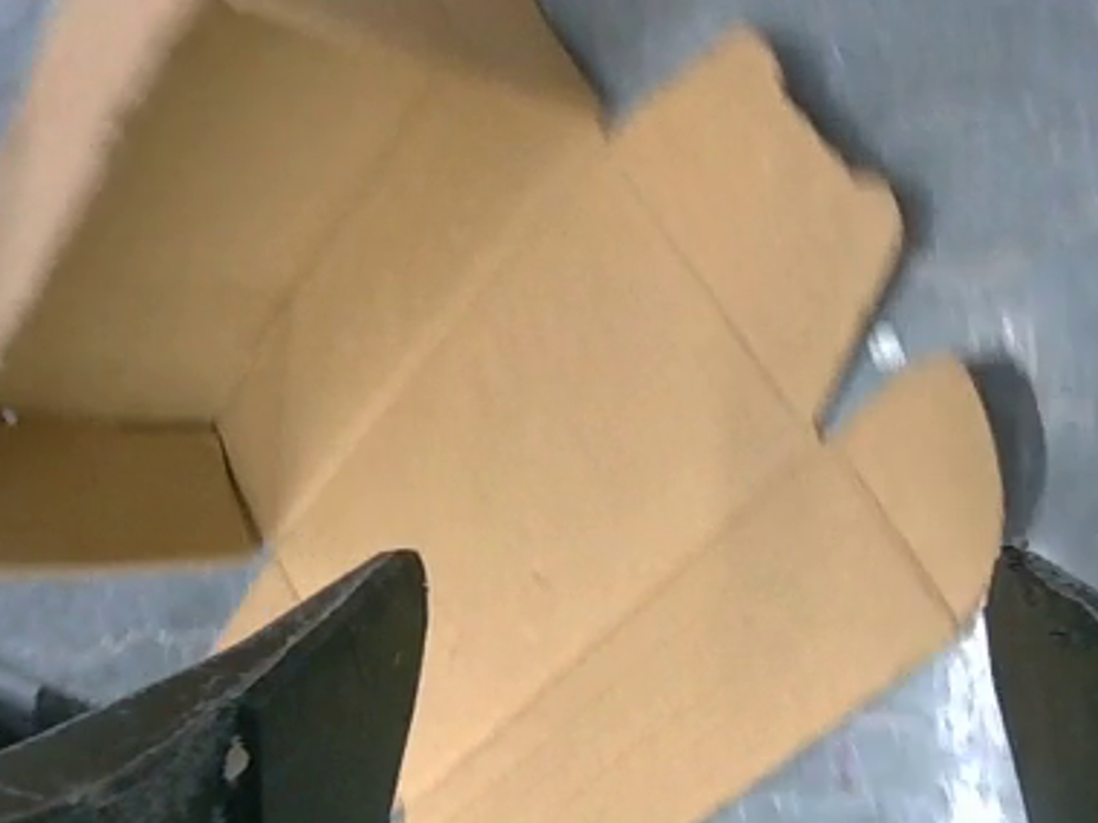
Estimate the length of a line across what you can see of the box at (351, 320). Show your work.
Real size ≈ 21.5 cm
Edge pixels: (40, 50), (822, 731)
Size in pixels = √((822 - 40)² + (731 - 50)²) = 1037 px
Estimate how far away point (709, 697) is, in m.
0.26
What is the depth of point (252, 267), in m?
0.32
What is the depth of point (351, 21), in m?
0.21
